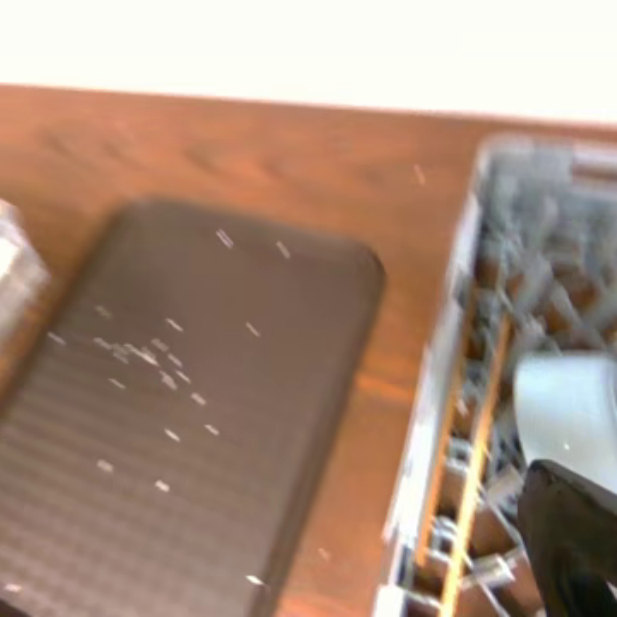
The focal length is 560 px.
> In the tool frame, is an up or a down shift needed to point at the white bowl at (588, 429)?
down
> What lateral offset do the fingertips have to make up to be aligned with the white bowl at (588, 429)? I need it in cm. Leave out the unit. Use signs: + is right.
19.9
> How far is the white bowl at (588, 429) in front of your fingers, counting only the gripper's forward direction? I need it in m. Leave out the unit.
0.187
